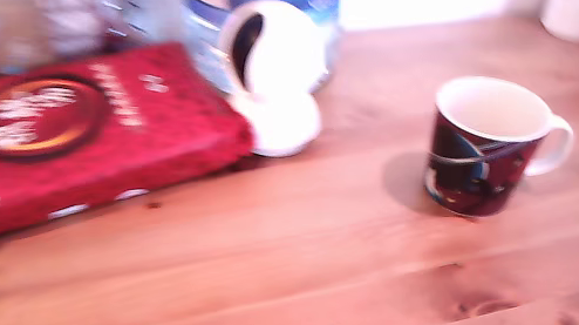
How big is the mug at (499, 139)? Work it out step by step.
True size ≈ 10.3 cm
Opposite edges: (489, 215), (507, 81)
Size in pixels = √((507 − 489)² + (215 − 81)²) = 135 px
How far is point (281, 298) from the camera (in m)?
0.354
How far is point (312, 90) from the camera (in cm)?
52.9
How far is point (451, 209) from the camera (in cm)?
42.0
